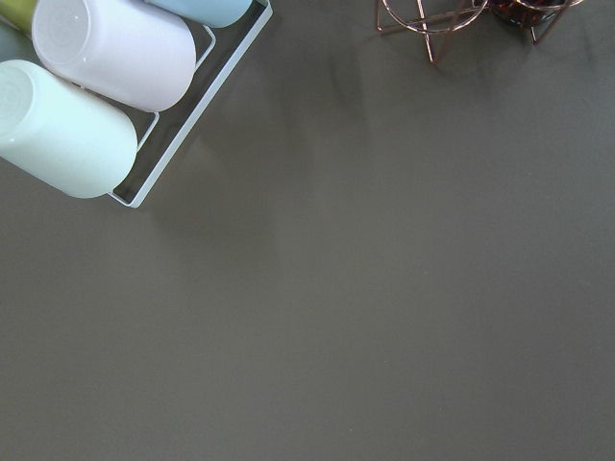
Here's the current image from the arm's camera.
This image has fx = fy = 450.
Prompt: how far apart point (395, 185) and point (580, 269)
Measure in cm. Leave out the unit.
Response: 16.9

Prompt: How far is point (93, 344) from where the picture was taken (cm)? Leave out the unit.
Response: 40.9

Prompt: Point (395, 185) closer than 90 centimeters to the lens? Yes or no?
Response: yes

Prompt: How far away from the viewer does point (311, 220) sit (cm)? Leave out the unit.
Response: 39.9

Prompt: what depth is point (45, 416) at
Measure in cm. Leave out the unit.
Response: 40.7

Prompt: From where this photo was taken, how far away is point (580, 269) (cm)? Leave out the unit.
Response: 37.2

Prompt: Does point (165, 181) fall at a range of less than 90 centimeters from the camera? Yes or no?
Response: yes

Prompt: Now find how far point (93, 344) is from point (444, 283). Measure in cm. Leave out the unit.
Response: 31.9

